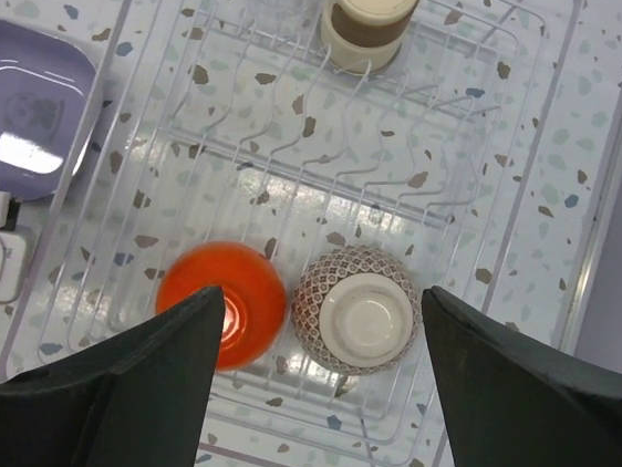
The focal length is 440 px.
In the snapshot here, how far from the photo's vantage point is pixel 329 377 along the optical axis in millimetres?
411

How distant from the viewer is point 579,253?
0.43m

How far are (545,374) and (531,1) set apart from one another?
47.5 centimetres

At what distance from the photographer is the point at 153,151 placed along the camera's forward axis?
407mm

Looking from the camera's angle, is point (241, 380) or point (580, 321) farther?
point (580, 321)

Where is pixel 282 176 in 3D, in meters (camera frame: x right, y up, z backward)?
(-0.026, 0.053, -0.412)

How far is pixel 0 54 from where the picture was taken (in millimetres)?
393

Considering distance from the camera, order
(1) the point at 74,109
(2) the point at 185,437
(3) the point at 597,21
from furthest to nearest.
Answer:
(3) the point at 597,21 > (1) the point at 74,109 > (2) the point at 185,437

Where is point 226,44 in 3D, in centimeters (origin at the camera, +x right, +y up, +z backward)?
(-7.9, 17.7, -41.2)

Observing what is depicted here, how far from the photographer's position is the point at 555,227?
0.42 meters

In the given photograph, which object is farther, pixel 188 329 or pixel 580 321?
pixel 580 321

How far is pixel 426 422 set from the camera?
416mm

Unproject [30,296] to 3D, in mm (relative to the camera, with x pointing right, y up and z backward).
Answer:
(-254, -57, -398)

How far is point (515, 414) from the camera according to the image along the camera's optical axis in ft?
0.25

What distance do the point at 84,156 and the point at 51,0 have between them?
14.5cm

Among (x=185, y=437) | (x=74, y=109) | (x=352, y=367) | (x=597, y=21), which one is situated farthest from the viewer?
(x=597, y=21)

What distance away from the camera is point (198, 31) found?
41.1 centimetres

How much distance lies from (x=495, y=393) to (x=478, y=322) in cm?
2.3

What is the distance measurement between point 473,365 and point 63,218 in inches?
15.90

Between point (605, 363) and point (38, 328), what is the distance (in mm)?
543

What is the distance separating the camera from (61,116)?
0.40 metres

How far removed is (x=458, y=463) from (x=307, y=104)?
358 millimetres

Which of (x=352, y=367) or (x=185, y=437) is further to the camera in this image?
(x=352, y=367)
